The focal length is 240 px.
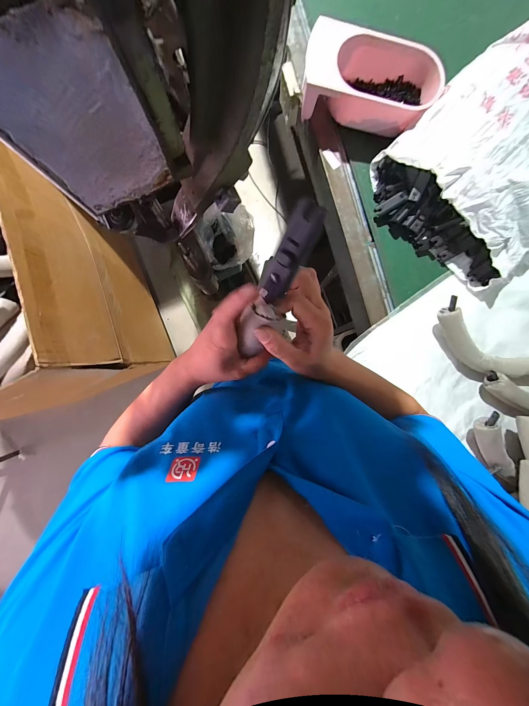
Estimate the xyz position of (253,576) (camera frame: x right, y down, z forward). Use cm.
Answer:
(-0.7, 13.9, 15.2)

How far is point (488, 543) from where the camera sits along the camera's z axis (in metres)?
0.159

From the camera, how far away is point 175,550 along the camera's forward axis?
154mm

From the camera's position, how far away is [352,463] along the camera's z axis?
0.209 metres

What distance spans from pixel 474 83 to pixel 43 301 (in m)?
1.099

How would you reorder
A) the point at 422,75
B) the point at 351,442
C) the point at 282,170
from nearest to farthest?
1. the point at 351,442
2. the point at 422,75
3. the point at 282,170

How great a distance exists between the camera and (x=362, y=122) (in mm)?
591

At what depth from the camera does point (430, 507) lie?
0.580ft

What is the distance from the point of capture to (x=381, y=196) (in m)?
0.593

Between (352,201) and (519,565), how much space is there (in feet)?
2.239

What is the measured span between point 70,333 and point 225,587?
744 mm

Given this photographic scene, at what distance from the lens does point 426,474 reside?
19.6 centimetres

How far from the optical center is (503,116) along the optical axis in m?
0.514

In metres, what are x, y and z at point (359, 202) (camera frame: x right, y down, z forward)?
(0.237, -0.374, 0.607)

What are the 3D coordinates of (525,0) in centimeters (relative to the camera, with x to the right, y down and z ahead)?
(55.7, -75.0, 51.9)

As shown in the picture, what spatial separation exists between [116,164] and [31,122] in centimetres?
5.1

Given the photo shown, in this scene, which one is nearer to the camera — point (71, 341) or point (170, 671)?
point (170, 671)

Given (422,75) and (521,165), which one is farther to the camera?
(422,75)

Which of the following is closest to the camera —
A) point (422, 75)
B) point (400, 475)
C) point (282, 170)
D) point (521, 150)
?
point (400, 475)

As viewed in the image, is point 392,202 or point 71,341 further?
point 71,341

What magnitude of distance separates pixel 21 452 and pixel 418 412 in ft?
6.537

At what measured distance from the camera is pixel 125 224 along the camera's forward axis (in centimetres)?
25.8

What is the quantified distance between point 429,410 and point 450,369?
0.123 metres
